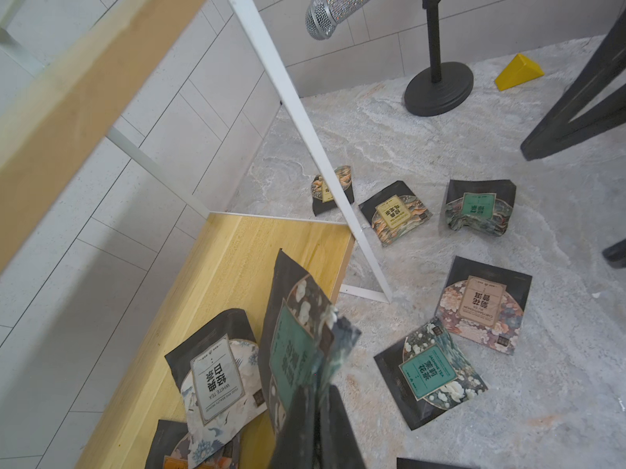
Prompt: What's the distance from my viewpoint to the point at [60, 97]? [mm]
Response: 71

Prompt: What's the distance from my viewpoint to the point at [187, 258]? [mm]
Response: 293

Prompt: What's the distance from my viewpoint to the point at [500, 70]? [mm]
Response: 438

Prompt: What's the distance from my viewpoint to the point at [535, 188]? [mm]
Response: 325

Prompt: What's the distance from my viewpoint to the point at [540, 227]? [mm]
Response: 302

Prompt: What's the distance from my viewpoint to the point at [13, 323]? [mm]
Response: 375

